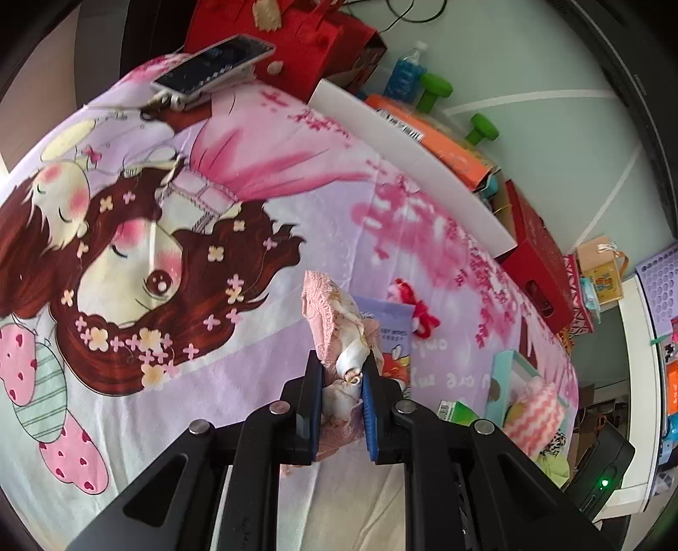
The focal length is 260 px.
In this image, the depth of point (306, 79) is roughly 27.8 centimeters.
The depth of point (282, 101) is 26.6 centimeters.
Between point (418, 124) and point (395, 468), the one that comes first in depth is point (395, 468).
Comparing point (480, 407) with point (267, 386), the object at greater depth is point (480, 407).
The distance separating point (267, 386) and point (306, 79) is roughly 38.3 centimeters.
The camera sees point (228, 94) at a depth of 23.0 centimeters.
